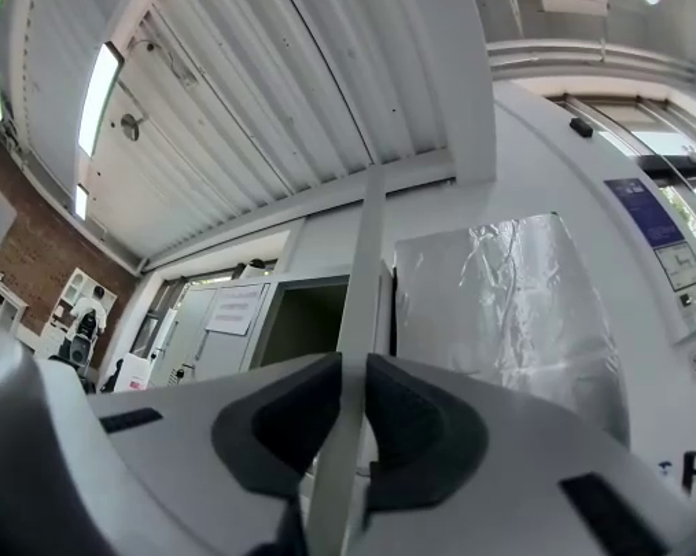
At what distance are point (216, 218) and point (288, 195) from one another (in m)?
1.046

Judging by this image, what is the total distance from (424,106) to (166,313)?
4088mm

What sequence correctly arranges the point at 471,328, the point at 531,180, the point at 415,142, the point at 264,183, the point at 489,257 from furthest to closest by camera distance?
the point at 264,183 > the point at 415,142 > the point at 531,180 > the point at 489,257 > the point at 471,328

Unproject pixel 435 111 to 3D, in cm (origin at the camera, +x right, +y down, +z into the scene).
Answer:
(50.3, -93.9, 90.5)

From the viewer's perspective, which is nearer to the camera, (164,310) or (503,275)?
(503,275)

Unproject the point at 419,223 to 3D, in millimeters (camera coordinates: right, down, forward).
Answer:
(379, -287, 1034)

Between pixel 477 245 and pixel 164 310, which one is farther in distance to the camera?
pixel 164 310

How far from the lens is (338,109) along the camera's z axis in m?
0.995

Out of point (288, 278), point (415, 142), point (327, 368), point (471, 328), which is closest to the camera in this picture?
point (327, 368)

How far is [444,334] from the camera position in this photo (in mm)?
368

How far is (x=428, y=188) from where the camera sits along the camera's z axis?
1136 millimetres

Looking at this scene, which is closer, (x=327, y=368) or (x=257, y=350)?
(x=327, y=368)

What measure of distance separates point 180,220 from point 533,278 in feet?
10.357

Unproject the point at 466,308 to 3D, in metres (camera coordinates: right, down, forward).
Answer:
(0.229, 0.063, 0.372)

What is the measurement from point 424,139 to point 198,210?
7.667 feet

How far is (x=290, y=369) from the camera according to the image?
9.2 cm

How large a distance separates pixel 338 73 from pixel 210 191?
1577 millimetres

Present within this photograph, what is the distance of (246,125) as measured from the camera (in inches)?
44.13

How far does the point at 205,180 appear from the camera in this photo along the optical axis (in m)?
1.573

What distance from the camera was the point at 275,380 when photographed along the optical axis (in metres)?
0.081

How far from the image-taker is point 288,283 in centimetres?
53.8

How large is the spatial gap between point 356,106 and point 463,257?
1109 mm

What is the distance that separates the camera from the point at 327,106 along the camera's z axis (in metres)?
0.988
